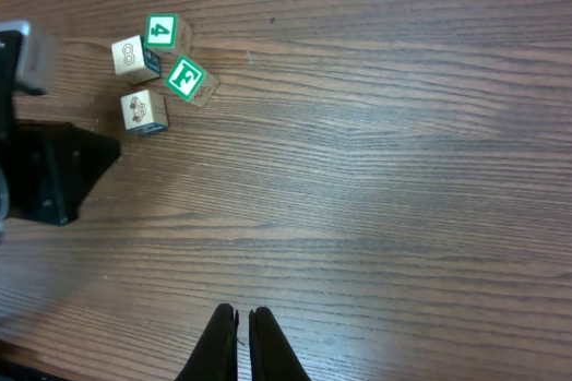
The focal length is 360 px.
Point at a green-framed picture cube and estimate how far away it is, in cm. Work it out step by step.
Location: (169, 31)
Opposite edges: (145, 34), (191, 34)
Apparent span = 191 - 145 = 46 px
Actual span ≈ 4.1 cm
Depth = focal length · actual span / apparent span = 360 · 4.1 / 46 = 32.1 cm
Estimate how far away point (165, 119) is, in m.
0.336
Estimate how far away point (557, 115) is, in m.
0.257
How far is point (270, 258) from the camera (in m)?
0.319
